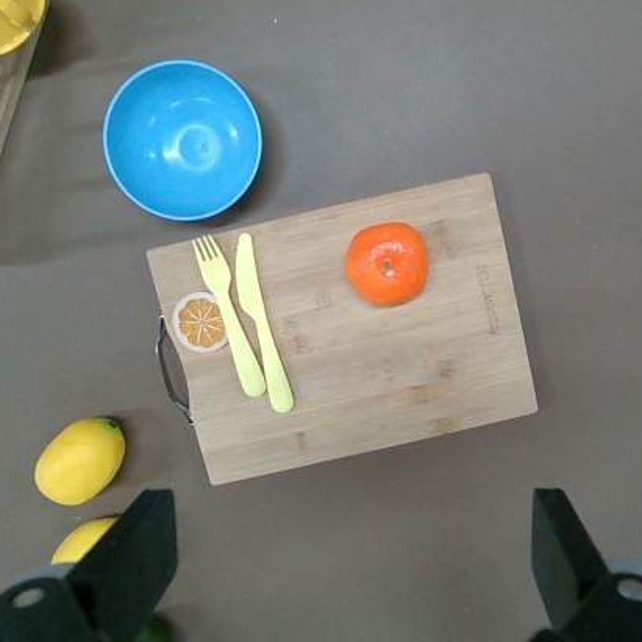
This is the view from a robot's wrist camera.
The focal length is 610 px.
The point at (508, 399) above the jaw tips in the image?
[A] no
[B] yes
B
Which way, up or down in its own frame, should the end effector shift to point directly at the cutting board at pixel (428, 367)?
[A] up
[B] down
B
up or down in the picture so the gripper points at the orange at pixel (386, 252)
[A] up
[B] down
A
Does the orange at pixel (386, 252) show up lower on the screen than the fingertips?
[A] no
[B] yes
A
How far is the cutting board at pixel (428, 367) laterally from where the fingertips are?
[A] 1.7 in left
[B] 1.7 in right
B
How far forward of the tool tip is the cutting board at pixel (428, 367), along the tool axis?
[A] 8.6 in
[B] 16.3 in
B
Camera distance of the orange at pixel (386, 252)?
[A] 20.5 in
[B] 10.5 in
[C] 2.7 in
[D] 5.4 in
A
